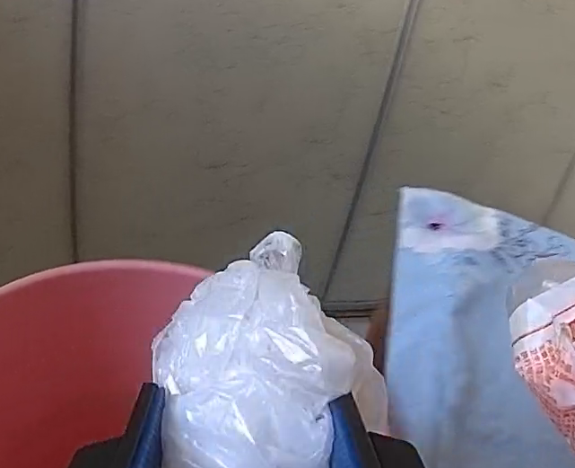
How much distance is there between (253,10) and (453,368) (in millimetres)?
480

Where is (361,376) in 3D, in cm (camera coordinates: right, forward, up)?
(1.7, 12.3, -3.2)

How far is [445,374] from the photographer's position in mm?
277

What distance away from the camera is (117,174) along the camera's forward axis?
69.4cm

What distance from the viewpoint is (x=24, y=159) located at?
644 millimetres

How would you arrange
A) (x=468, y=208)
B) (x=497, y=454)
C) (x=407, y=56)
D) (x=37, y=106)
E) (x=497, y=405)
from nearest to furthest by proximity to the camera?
(x=497, y=454) → (x=497, y=405) → (x=468, y=208) → (x=37, y=106) → (x=407, y=56)

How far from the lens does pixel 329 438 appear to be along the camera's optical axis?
105 mm

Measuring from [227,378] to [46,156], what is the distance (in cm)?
62.8

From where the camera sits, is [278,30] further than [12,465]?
Yes

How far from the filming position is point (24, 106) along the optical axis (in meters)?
0.602

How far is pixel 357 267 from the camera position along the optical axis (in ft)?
2.954

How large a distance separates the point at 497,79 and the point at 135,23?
19.65 inches

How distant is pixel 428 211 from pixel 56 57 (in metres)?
0.449

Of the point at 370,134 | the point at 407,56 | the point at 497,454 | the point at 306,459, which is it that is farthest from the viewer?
the point at 370,134

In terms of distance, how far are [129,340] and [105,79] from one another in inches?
16.09

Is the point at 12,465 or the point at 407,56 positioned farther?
the point at 407,56

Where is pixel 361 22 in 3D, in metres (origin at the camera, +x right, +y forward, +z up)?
(0.093, 0.645, 0.260)

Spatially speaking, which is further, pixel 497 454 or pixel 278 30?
pixel 278 30

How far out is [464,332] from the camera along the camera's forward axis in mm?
307

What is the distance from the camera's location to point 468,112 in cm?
76.1

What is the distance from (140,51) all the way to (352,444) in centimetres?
59.5

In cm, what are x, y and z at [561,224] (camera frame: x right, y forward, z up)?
(52.5, 96.4, 2.3)

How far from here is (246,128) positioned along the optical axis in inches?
27.51
